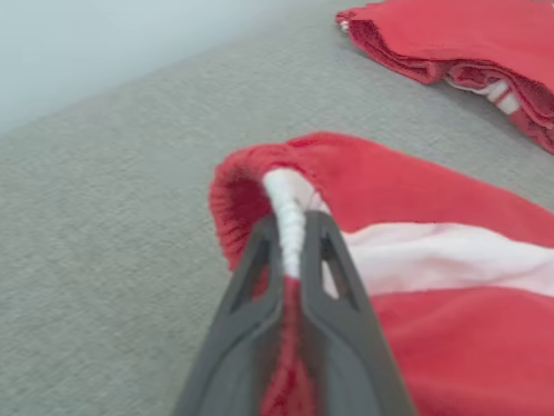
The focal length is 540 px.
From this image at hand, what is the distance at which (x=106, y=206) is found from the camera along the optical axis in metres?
0.251

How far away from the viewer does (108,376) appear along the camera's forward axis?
0.190m

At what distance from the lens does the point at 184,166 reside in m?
0.277

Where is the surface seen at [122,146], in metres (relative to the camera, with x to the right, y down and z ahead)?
(-0.082, -0.033, 0.289)

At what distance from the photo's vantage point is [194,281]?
0.221 meters

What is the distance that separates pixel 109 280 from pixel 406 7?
29.1 centimetres

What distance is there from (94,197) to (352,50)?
21.5 cm

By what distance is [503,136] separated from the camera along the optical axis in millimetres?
317

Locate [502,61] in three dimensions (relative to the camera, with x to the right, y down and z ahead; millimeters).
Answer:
(131, -85, 311)

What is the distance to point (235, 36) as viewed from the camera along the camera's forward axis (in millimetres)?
583

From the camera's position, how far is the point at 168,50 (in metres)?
0.531

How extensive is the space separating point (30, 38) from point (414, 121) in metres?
0.309

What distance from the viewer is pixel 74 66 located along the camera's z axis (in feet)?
1.537

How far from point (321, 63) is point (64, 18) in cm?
22.3

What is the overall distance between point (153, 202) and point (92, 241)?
34mm

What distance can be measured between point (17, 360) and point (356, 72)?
0.265 m

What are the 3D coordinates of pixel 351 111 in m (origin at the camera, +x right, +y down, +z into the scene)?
(0.045, -0.057, 0.323)

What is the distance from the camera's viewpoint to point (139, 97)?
1.085 ft
